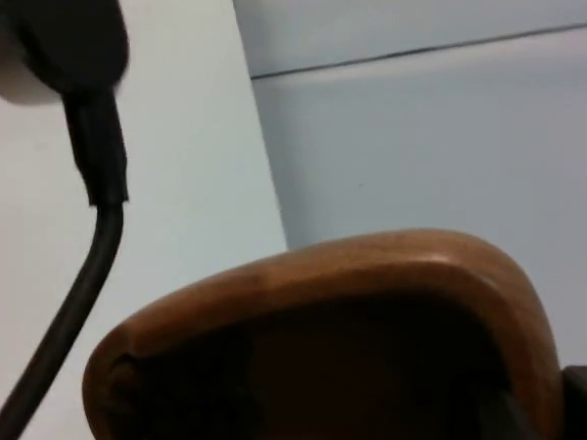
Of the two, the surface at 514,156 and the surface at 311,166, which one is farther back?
the surface at 311,166
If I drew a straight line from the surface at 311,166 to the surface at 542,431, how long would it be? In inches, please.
20.3 inches
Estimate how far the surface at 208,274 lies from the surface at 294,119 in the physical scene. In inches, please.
6.9 inches
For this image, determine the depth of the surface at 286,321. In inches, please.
5.1 inches
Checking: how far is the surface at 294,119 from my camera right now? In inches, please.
23.7 inches
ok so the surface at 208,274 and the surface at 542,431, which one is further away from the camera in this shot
the surface at 208,274
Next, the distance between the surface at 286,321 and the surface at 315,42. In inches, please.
18.3 inches
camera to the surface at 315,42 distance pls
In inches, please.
22.0 inches
